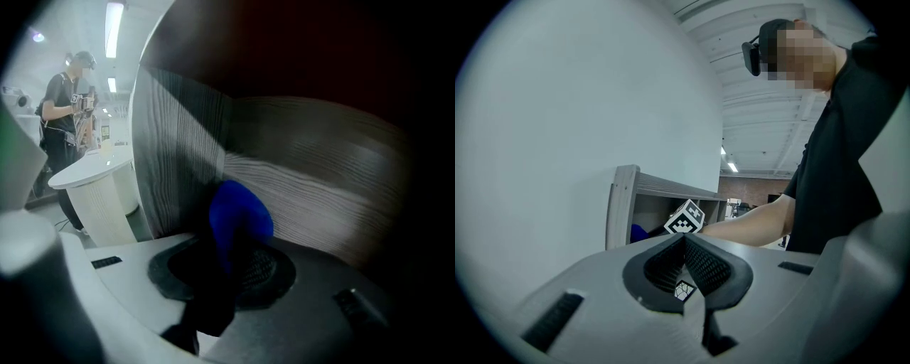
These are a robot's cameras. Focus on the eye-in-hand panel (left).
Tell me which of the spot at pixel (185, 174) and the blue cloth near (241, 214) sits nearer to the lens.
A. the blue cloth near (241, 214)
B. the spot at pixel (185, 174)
A. the blue cloth near (241, 214)
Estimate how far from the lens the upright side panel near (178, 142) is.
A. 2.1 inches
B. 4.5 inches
B. 4.5 inches
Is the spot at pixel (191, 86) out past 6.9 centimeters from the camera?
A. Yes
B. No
A. Yes
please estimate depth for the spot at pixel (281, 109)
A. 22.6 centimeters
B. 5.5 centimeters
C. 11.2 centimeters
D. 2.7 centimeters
C. 11.2 centimeters
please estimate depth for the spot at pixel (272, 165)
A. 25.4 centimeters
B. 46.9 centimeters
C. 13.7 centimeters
C. 13.7 centimeters
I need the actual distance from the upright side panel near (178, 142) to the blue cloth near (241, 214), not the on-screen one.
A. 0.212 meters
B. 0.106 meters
B. 0.106 meters
